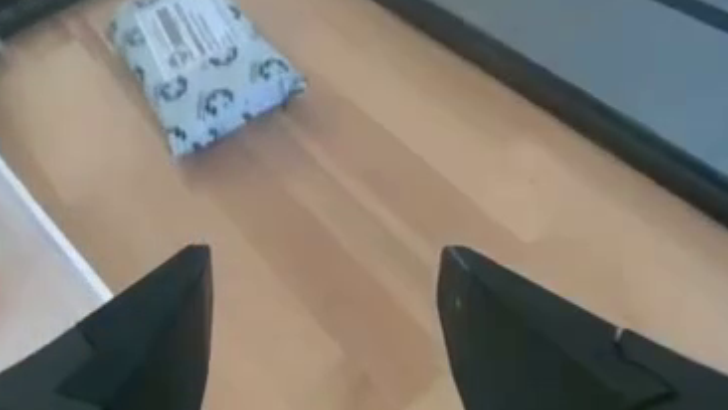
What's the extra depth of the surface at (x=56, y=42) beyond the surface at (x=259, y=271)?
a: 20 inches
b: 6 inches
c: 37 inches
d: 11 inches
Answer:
b
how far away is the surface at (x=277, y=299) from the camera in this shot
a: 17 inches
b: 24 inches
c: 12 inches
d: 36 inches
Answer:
a
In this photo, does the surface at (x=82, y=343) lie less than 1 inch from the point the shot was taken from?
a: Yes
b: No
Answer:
b
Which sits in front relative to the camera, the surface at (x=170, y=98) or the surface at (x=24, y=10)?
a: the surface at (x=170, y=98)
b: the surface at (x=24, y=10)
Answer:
a
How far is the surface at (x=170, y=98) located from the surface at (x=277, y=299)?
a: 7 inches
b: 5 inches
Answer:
a
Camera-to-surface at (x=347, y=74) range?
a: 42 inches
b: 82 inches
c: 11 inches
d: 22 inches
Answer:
d
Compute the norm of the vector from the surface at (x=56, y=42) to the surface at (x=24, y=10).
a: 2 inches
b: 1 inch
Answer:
a
